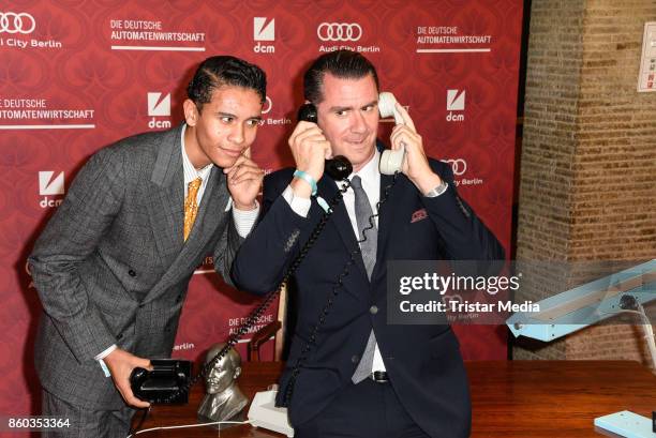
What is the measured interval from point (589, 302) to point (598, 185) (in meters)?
3.20

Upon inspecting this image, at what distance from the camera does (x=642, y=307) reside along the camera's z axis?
2.56m

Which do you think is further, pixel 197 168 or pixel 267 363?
pixel 267 363

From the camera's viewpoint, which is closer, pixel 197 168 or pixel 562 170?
pixel 197 168

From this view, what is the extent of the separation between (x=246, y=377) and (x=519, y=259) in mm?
3180

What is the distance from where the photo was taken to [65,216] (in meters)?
2.72

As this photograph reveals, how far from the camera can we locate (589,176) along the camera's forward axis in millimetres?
5426

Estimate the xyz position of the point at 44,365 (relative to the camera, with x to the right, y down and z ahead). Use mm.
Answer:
(-977, 506, 2971)

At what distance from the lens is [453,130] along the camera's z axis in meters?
5.39

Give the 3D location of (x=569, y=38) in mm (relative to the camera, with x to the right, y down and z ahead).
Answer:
(1503, -1126, 5359)

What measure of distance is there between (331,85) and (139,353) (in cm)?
116

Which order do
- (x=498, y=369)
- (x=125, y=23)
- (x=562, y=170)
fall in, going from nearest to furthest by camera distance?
1. (x=498, y=369)
2. (x=125, y=23)
3. (x=562, y=170)

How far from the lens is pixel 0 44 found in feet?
14.1

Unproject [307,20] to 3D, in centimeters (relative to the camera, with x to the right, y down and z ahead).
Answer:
(-12, -114, 495)

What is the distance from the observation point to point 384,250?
2.65 metres

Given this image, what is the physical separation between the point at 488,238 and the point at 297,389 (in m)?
0.76

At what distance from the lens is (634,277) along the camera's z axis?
8.34ft

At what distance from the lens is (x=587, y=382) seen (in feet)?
11.2

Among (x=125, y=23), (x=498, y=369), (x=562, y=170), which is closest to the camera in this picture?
(x=498, y=369)

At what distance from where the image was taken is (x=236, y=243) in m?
2.94

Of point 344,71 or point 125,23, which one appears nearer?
point 344,71

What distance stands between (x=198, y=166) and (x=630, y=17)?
3549mm

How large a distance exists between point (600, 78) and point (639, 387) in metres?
2.54
